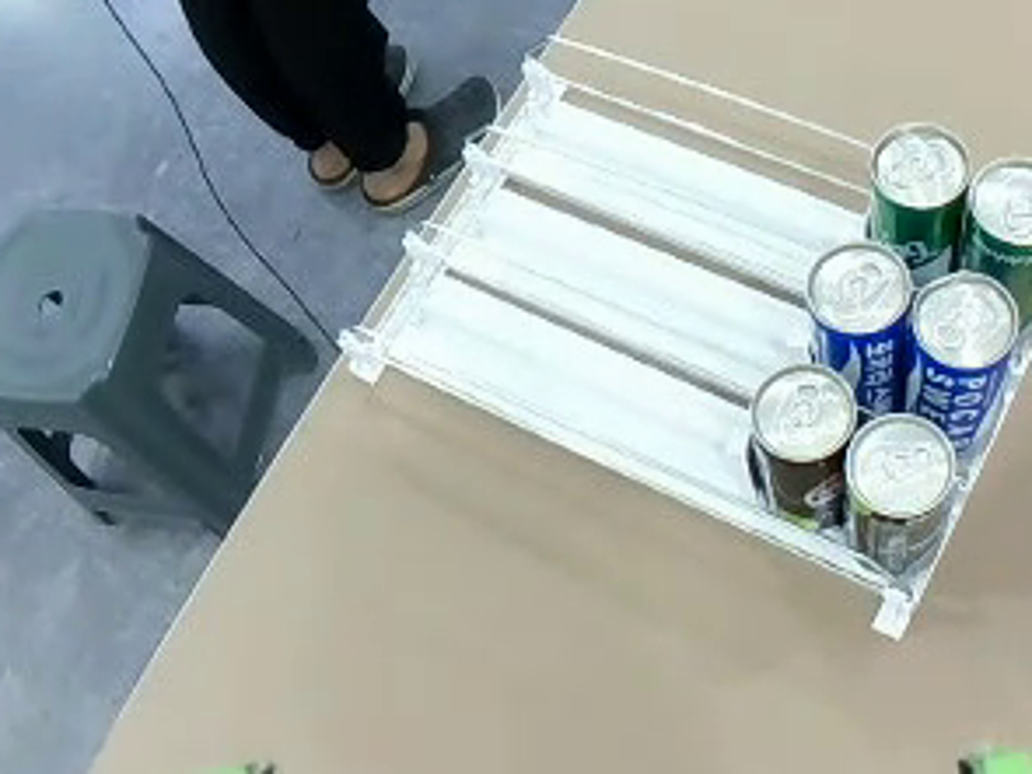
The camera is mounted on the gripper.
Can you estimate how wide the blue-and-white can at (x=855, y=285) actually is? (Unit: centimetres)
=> 4.4 centimetres or so.
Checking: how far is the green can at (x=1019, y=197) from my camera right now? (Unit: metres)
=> I'd say 0.606 metres.
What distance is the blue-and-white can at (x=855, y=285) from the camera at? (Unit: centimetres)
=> I'd say 60.4 centimetres.
